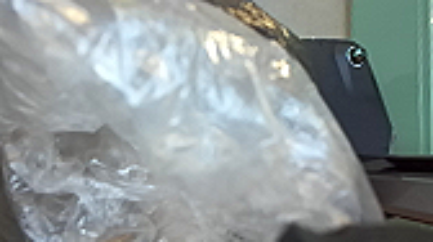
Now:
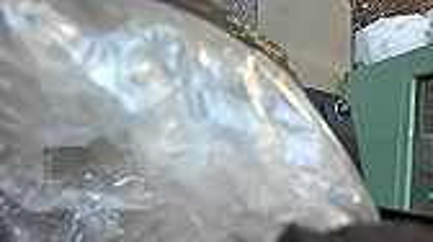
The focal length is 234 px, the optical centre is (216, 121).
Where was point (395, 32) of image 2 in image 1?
out of view
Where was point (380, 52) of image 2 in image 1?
out of view
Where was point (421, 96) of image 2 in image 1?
out of view
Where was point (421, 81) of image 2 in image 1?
out of view
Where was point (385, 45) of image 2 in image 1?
out of view
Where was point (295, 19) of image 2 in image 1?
out of view
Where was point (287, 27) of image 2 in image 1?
out of view
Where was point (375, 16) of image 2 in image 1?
out of view
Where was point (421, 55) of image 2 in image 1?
out of view
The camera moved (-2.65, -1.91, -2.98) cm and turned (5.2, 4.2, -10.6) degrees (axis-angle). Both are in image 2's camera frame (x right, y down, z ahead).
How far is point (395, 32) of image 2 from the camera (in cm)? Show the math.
In image 1: out of view, so can't triangulate
Depth ≈ 118.5 cm
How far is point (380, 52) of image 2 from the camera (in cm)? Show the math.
In image 1: out of view, so can't triangulate
Depth ≈ 118.9 cm
